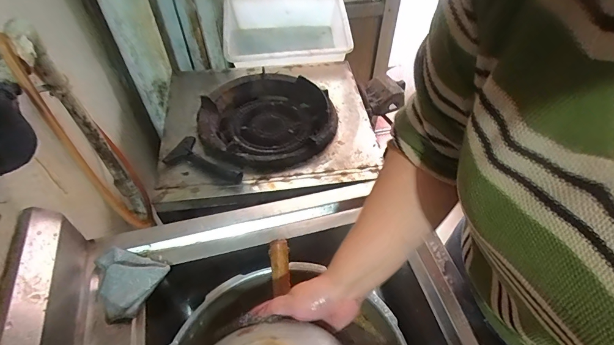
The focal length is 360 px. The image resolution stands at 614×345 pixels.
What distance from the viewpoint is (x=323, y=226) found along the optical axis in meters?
0.63

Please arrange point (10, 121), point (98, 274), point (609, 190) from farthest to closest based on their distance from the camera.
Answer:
1. point (98, 274)
2. point (10, 121)
3. point (609, 190)

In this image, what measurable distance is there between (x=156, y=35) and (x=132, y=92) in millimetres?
205

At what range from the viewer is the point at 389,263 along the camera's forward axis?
406 millimetres

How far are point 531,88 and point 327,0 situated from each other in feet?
3.91

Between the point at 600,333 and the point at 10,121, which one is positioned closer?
the point at 600,333

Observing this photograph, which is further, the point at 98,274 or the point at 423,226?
the point at 98,274

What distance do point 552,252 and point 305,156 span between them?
0.63 meters

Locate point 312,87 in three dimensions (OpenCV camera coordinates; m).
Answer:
(0.016, -0.230, 0.980)

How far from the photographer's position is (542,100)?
202mm

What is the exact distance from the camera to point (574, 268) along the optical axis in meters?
0.20

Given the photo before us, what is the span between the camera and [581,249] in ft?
0.64

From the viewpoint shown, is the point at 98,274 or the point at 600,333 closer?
the point at 600,333

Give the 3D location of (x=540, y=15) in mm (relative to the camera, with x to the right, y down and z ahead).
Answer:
(129, -86, 195)

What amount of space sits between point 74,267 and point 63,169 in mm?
177

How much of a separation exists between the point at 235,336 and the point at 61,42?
824 mm

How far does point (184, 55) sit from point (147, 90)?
23.5 centimetres

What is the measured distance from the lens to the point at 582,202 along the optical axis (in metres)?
0.19

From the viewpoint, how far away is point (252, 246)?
1.968 feet

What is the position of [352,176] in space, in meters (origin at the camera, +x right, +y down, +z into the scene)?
(0.102, 0.009, 0.790)

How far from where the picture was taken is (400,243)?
0.40m

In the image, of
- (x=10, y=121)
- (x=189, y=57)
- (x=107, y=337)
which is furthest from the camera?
(x=189, y=57)

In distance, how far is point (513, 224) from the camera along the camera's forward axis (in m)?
0.23
